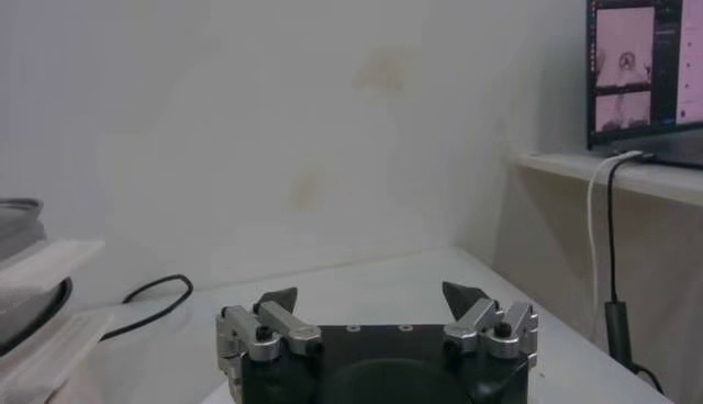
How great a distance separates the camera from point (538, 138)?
668mm

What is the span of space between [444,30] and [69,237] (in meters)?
0.670

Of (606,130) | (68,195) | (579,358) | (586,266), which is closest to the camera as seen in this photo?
(579,358)

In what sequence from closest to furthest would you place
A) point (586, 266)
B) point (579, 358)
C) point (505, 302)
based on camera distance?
point (579, 358), point (505, 302), point (586, 266)

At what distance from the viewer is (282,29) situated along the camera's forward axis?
53.5 centimetres

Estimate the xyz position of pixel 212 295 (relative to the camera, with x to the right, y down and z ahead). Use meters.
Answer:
(-0.226, 0.139, 0.575)

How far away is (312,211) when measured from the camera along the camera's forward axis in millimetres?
612

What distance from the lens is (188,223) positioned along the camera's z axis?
576 millimetres

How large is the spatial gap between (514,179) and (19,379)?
700 millimetres

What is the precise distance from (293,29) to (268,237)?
1.078ft

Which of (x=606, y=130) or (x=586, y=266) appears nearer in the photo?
(x=606, y=130)

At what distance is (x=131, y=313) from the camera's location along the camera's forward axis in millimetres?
547

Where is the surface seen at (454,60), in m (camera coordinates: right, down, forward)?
(0.166, -0.246, 0.599)

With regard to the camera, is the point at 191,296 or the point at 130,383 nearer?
the point at 130,383

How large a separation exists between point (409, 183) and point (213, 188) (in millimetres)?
325

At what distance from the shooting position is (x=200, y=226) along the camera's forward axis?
0.581 metres

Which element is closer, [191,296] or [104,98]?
[104,98]

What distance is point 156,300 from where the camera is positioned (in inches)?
22.76

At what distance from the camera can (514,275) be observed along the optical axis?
729mm

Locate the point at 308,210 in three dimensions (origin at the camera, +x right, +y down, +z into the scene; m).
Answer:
(-0.078, 0.002, 0.610)

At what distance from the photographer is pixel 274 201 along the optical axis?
0.595 metres

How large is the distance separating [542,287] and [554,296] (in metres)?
0.045

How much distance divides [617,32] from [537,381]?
58.3 centimetres
